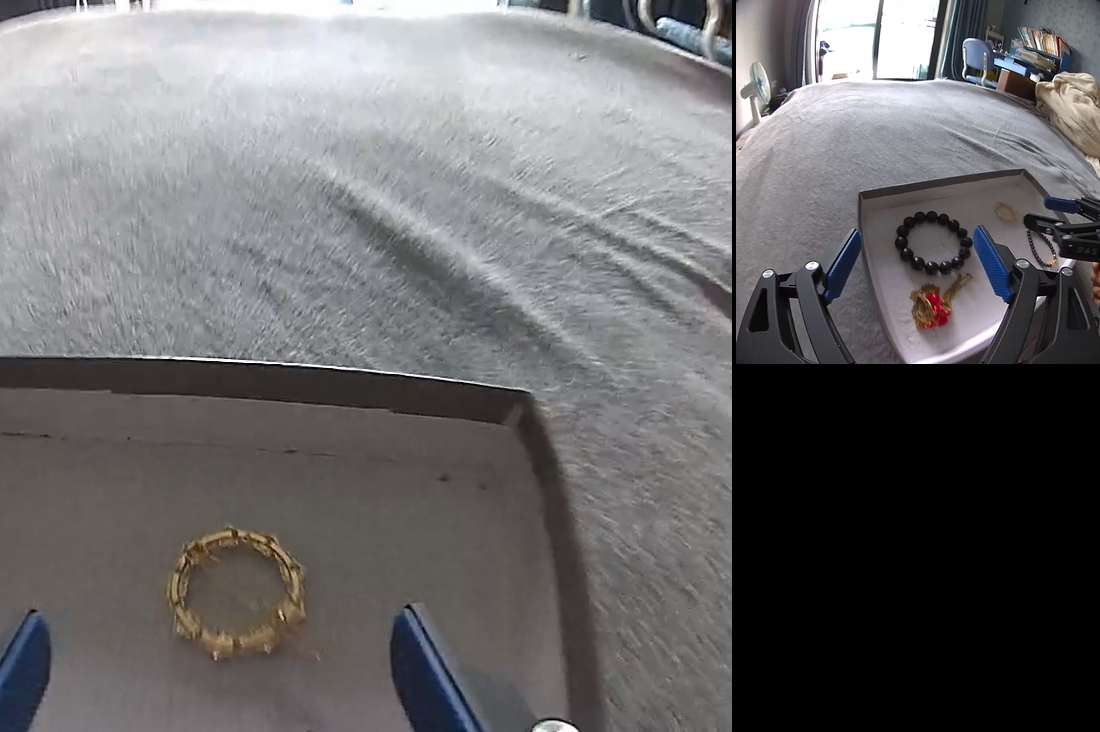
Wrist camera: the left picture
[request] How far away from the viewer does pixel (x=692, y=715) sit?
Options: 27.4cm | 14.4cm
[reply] 14.4cm
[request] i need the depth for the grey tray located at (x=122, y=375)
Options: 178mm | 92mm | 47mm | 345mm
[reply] 178mm
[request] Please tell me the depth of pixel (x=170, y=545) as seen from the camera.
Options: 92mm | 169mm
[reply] 169mm
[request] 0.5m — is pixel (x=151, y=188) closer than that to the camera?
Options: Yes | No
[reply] Yes
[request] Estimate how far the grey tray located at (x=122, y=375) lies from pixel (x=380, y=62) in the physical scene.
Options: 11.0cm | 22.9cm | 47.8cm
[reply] 47.8cm
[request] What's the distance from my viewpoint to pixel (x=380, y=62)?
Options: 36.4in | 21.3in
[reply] 21.3in
